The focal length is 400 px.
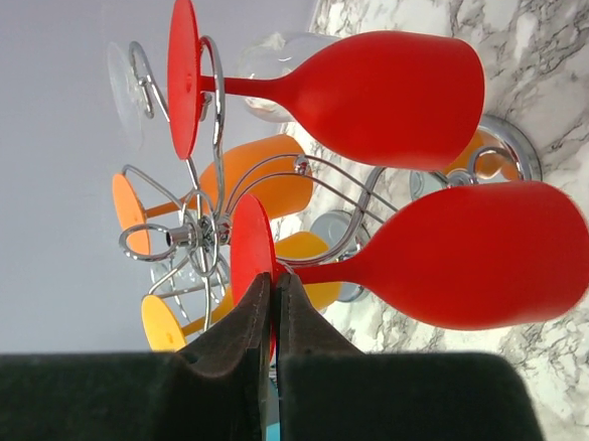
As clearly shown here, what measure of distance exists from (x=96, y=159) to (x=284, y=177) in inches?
14.67

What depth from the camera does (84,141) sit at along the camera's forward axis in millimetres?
568

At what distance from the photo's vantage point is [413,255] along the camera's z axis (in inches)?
6.98

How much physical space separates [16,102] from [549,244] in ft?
1.905

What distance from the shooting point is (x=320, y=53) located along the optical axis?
8.67 inches

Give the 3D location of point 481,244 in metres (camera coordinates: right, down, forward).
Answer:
(0.084, 0.011, 0.176)

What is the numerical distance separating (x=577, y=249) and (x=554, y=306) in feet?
0.098

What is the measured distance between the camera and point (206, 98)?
0.594 ft

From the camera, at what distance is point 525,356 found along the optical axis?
418 millimetres

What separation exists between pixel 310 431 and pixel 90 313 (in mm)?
908

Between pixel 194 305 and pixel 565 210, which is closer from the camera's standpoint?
pixel 565 210

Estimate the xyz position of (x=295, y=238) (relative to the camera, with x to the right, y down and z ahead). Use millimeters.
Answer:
(1, 17, 385)

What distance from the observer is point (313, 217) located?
27.15 inches

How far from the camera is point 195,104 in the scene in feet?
0.568

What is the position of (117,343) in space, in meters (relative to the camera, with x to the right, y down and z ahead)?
(-0.420, 0.293, 0.926)

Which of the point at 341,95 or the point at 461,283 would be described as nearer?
the point at 461,283

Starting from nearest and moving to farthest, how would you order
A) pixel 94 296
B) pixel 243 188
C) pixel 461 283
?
pixel 461 283 < pixel 243 188 < pixel 94 296

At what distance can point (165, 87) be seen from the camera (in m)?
0.573

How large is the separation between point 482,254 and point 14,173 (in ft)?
1.997

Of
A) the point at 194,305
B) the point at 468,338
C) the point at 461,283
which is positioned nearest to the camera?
the point at 461,283

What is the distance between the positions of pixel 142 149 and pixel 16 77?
0.188 metres

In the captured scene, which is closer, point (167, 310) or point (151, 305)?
point (167, 310)

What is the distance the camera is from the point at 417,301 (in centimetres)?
18.0
